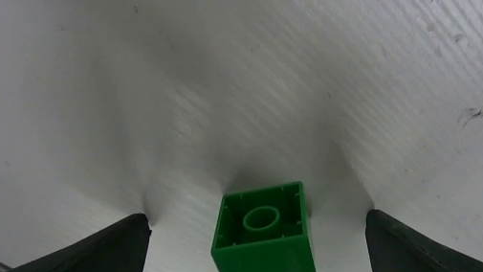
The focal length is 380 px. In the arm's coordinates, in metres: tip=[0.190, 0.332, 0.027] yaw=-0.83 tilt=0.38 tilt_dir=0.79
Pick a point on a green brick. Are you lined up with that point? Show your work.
Green brick: pixel (260, 249)
Where the gripper would land: (256, 220)
Error right in the image ≈ 0.003 m
Error up in the image ≈ 0.011 m (measured parallel to the ground, though from here the point appears below the landing spot)
Image right, in the arm's axes = (cos(yaw), sin(yaw)) = (cos(-0.83), sin(-0.83)) = (0.675, -0.738)
Image up, in the arm's axes = (-sin(yaw), cos(yaw)) = (0.738, 0.675)
Move = error right × image right + error up × image up = 0.003 × (0.675, -0.738) + 0.011 × (0.738, 0.675) = (0.010, 0.005) m
New position = tip + move = (0.190, 0.332) + (0.010, 0.005) = (0.200, 0.337) m
Distance to move = √(0.010² + 0.005²) = 0.011 m
Lined up (within 0.02 m)? 0.011 < 0.02, so yes
